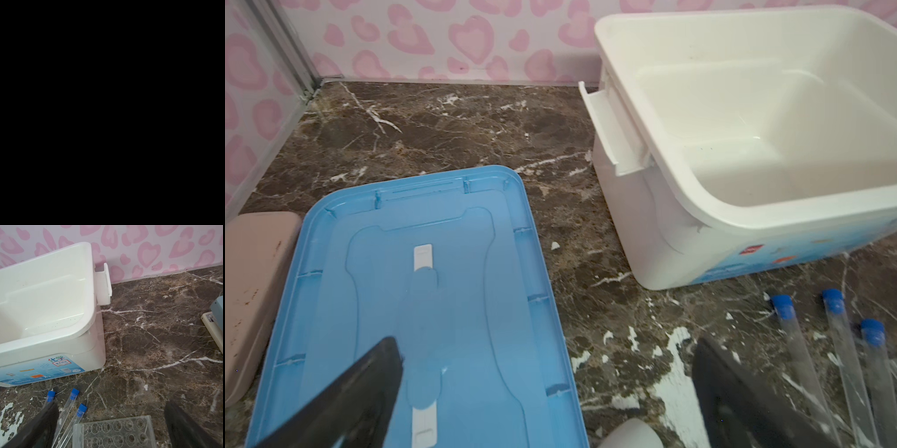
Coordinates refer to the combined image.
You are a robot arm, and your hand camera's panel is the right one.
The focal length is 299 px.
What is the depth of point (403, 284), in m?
0.30
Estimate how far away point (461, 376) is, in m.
0.26
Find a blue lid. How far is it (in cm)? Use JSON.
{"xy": [424, 296], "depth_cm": 29.6}
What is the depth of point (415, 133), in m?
0.43
